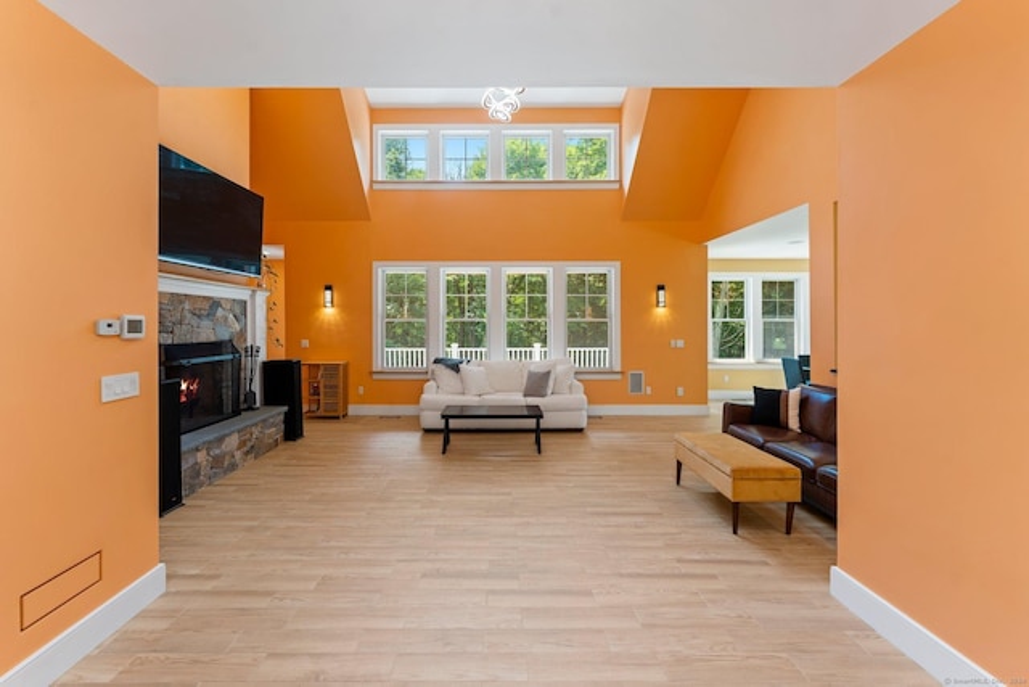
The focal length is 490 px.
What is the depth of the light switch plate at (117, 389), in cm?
224.4
